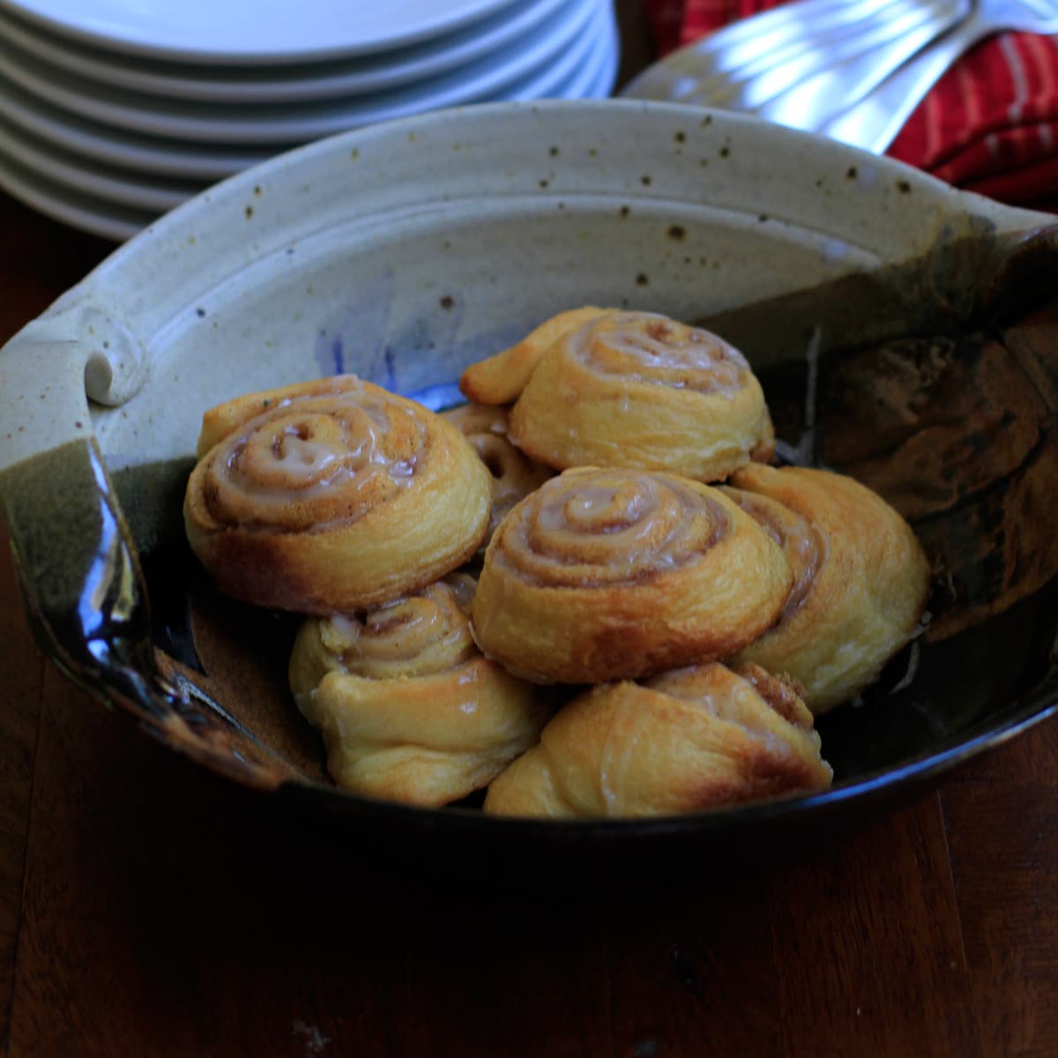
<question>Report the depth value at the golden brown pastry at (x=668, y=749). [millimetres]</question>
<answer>roughly 354 millimetres</answer>
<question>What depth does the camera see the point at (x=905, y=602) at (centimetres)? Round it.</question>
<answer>roughly 42 centimetres</answer>
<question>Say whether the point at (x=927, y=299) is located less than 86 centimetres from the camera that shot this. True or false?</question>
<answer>true</answer>
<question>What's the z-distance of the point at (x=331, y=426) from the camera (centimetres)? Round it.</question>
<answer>roughly 41 centimetres</answer>
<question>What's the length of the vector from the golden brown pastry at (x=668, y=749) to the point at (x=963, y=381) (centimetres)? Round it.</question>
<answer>roughly 16 centimetres</answer>
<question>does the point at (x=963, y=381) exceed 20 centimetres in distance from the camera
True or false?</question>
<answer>true</answer>
